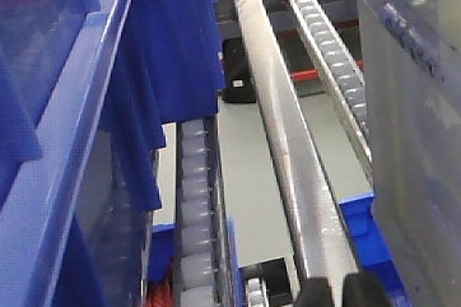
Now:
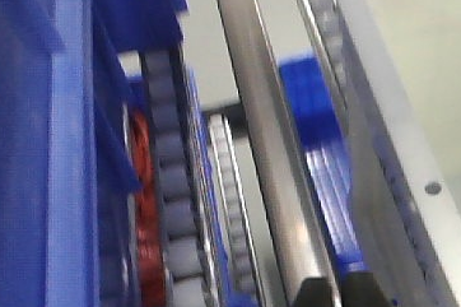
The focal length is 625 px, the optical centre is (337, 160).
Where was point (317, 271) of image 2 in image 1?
[338, 270]
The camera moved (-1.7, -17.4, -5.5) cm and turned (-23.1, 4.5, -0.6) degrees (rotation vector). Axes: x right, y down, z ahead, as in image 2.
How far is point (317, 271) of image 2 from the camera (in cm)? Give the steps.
Match in image 1: (338, 270)
Lens distortion: small
With the camera's turn undone = (338, 270) rotated by (23.1, -4.5, 0.6) degrees = (288, 14)
Parallax in y = 14 - 271 = -257 px
Pixels from centre = 14 - 160 = -146 px
Depth = (focal length * move down - pixels from centre * move ahead) / parallax = (625 * (-17.4) - (-146) * (-5.5)) / (-257) = (-10875 - 803) / (-257) = -11678 / (-257) = 45.4 cm
